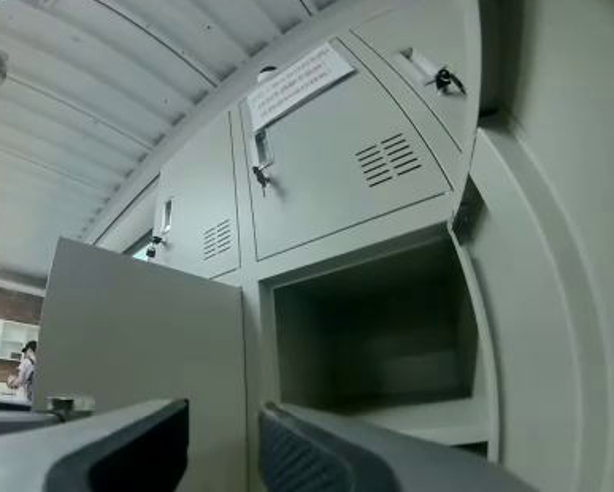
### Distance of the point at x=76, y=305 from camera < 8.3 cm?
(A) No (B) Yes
(A) No

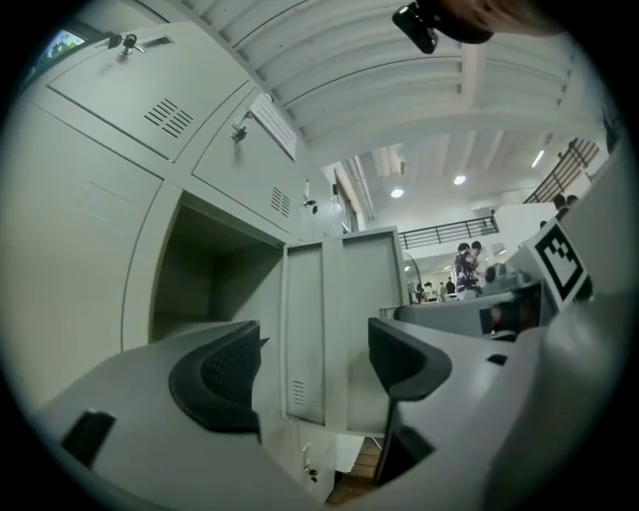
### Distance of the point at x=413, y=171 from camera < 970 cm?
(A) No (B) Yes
(B) Yes

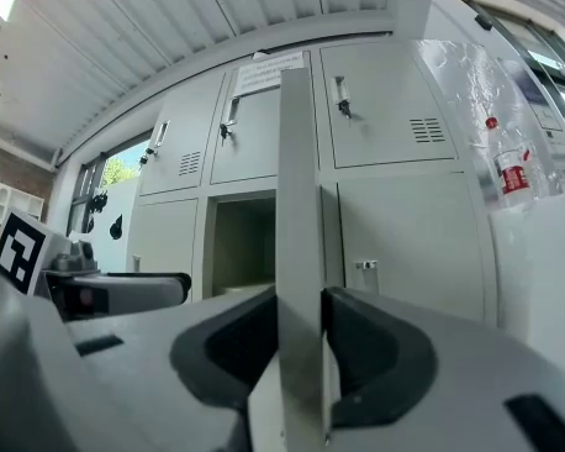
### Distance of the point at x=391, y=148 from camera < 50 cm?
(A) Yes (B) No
(A) Yes

